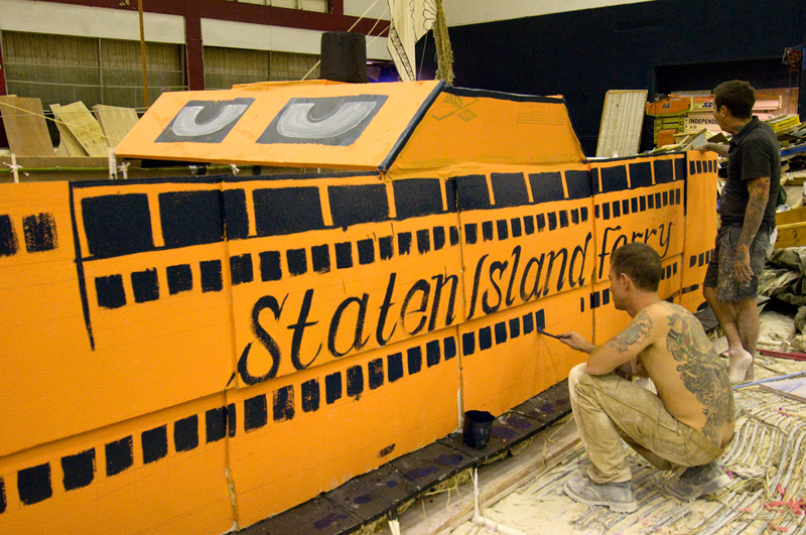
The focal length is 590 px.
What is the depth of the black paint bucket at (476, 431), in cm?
291.0
